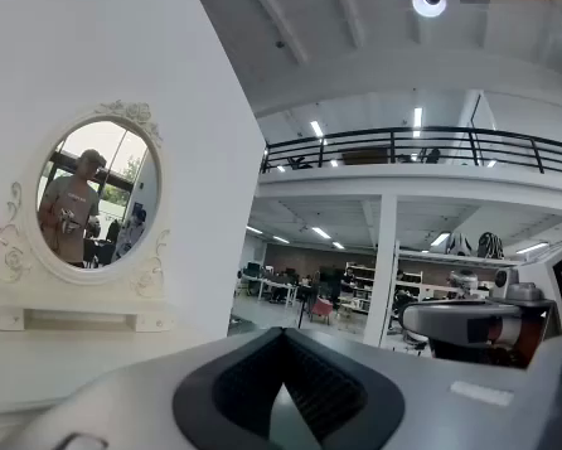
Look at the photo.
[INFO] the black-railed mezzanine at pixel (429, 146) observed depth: 104.5 inches
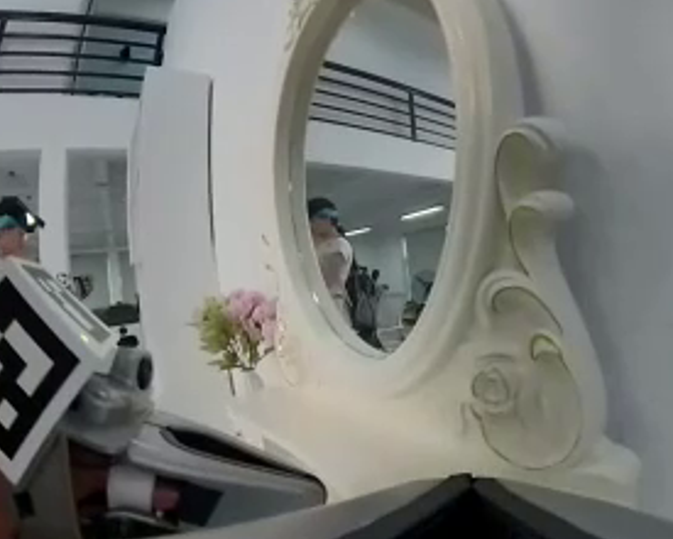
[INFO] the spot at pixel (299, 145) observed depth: 28.6 inches
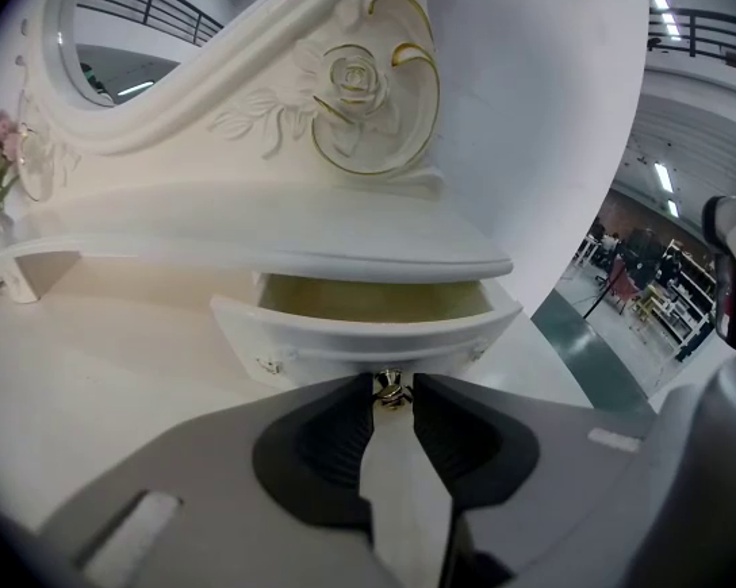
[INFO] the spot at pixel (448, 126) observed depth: 7.6 inches
